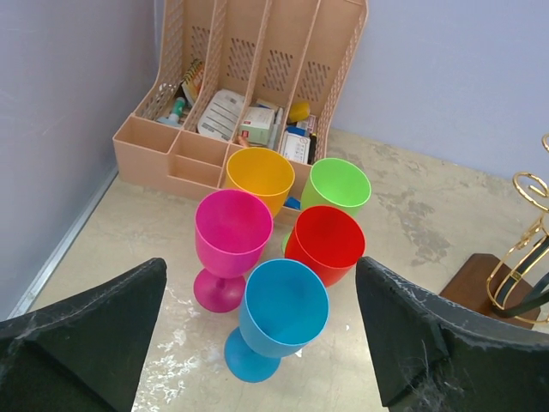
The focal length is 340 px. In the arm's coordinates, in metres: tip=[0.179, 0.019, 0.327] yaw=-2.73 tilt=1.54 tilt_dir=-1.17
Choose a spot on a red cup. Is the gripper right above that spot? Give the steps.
Red cup: pixel (327, 240)
Going straight down, the gripper lands at: (208, 404)
Offset right in the picture ≈ 0.117 m
Offset up in the picture ≈ 0.164 m
Picture right, in the arm's axes = (cos(yaw), sin(yaw)) = (cos(-2.73), sin(-2.73)) = (-0.916, -0.400)
Picture up, in the arm's axes = (-sin(yaw), cos(yaw)) = (0.400, -0.916)
Move = offset right × picture right + offset up × picture up = 0.117 × (-0.916, -0.400) + 0.164 × (0.400, -0.916) = (-0.042, -0.197) m
New position = tip + move = (0.179, 0.019) + (-0.042, -0.197) = (0.137, -0.178) m
Distance to move = √((-0.042)² + (-0.197)²) = 0.201 m
Lined up (within 0.02 m)? 0.201 ≥ 0.02, so no
